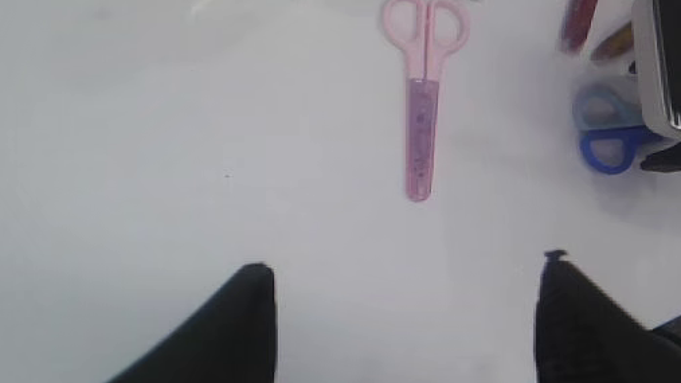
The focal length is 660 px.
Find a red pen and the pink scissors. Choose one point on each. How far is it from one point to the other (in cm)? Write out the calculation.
Red pen: at (580, 12), depth ≈ 41.2 cm
Pink scissors: at (426, 53), depth ≈ 38.5 cm
Offset across the image ≈ 10.1 cm
Depth offset = 41.2 − 38.5 = 2.7 cm
Straight-line distance = √(offset across the image² + depth offset²) = √(10.1² + 2.7²) = 10.5 cm
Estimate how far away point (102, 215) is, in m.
0.322
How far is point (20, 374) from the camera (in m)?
0.299
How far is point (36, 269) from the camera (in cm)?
31.0
